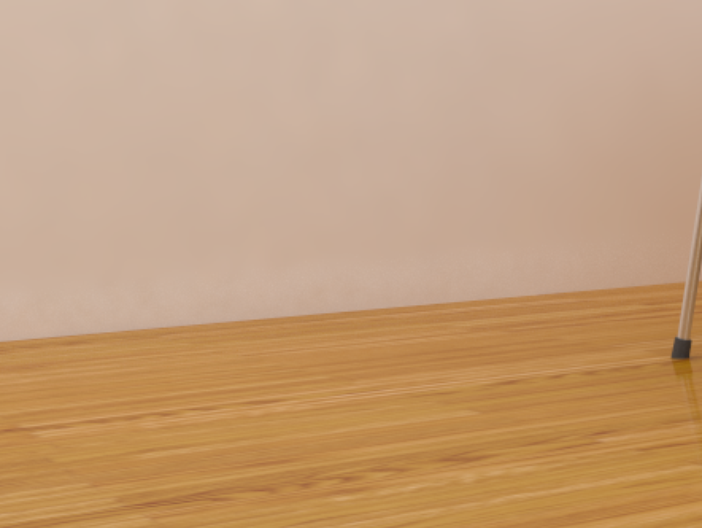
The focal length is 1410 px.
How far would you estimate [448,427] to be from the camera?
1061 mm

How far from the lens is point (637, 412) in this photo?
109cm

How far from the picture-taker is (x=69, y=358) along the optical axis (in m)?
1.59

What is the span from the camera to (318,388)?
1283 millimetres

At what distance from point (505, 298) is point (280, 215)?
0.39 metres

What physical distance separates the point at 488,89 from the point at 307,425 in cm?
111

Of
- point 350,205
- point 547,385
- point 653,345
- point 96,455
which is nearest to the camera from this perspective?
point 96,455

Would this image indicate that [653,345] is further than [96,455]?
Yes

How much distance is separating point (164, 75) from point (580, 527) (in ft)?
4.11

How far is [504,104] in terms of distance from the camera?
83.7 inches

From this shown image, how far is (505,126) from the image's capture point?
2129mm

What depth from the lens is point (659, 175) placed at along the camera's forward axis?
227cm

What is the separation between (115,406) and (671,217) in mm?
1288

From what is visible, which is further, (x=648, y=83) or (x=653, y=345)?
(x=648, y=83)

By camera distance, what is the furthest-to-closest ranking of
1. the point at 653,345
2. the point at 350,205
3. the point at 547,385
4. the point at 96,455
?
the point at 350,205 → the point at 653,345 → the point at 547,385 → the point at 96,455

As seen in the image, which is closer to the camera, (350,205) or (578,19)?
(350,205)

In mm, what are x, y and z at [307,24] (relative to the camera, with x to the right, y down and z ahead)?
(-62, -337, 1972)

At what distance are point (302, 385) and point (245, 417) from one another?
168mm

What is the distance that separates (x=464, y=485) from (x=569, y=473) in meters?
0.07

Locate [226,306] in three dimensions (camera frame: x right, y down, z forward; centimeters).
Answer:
(-17, 6, 193)

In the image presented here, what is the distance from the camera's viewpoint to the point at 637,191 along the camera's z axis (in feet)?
7.37

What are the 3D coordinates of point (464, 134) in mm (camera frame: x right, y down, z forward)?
(170, -194, 2095)

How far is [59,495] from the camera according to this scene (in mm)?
886
